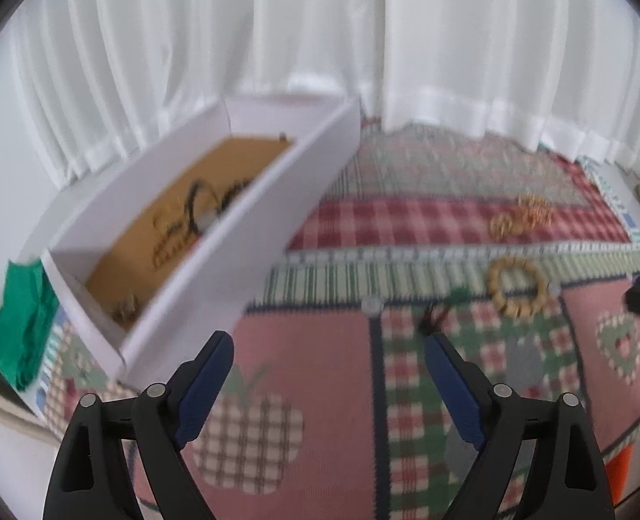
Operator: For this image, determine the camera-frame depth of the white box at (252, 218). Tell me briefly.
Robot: The white box at (252, 218) sits about 23.5 cm away.
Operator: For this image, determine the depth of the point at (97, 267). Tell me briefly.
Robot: The point at (97, 267) sits about 32.8 cm away.
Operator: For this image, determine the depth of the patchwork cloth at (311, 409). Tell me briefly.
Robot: The patchwork cloth at (311, 409) sits about 20.2 cm away.
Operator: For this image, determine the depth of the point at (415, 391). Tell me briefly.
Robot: The point at (415, 391) sits about 20.2 cm away.
